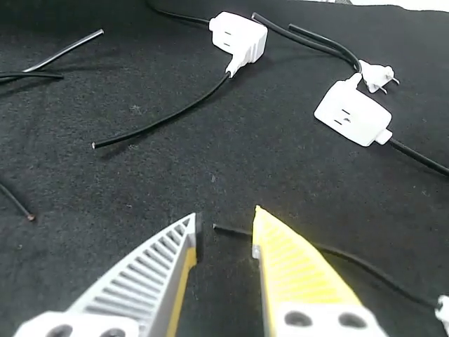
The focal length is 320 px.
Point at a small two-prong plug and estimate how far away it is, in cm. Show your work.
Position in the image: (377, 72)
Endpoints: (364, 81), (391, 67)
Size in the image = sqrt((391 - 364)**2 + (81 - 67)**2) = 30 px
Actual size ~ 2.7 cm
Depth = focal length * actual size / size in the image = 320 * 2.7 / 30 = 28.8 cm
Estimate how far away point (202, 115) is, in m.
0.247
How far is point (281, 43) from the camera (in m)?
0.318
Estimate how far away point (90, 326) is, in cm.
7.0
